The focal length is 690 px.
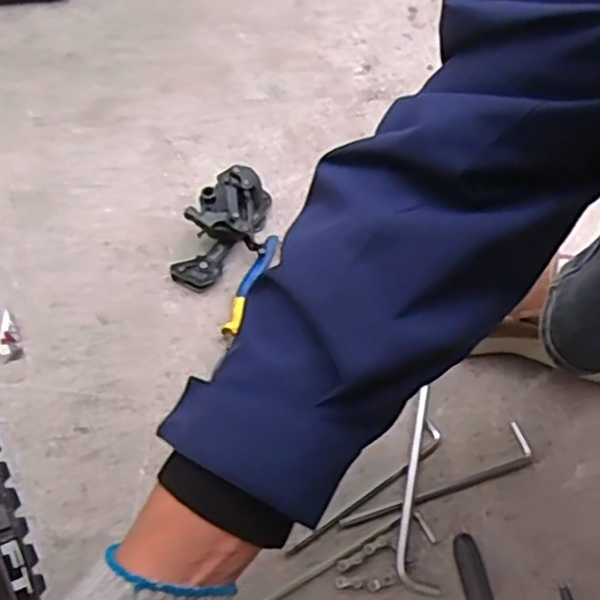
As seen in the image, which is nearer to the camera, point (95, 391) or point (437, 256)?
point (437, 256)

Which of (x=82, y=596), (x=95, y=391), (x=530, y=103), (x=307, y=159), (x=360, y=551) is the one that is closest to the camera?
(x=530, y=103)

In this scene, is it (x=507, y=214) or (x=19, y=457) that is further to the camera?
(x=19, y=457)

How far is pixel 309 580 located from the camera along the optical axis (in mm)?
539

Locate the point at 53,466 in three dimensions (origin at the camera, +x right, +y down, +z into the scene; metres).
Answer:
(-0.203, 0.138, 0.567)

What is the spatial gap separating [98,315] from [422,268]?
0.423 m

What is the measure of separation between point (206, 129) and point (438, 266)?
544mm

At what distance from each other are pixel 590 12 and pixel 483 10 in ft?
0.148

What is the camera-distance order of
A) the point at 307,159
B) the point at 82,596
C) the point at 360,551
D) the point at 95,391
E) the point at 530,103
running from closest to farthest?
the point at 530,103, the point at 82,596, the point at 360,551, the point at 95,391, the point at 307,159

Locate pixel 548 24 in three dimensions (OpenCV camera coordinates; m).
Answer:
(0.092, -0.102, 0.259)

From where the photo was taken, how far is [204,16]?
918mm

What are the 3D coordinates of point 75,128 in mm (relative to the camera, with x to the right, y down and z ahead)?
(-254, -194, 783)

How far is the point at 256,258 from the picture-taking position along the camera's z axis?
0.691 m

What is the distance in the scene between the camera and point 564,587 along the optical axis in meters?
0.555

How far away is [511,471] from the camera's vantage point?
1.969 ft

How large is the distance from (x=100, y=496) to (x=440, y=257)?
0.380m

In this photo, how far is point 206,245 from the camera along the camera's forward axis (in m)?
0.704

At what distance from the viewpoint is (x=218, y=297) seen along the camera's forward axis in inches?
26.56

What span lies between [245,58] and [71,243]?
34.6 cm

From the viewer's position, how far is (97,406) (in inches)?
23.68

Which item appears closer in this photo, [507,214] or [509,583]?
[507,214]

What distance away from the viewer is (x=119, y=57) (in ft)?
2.846

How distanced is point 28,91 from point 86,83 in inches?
2.63
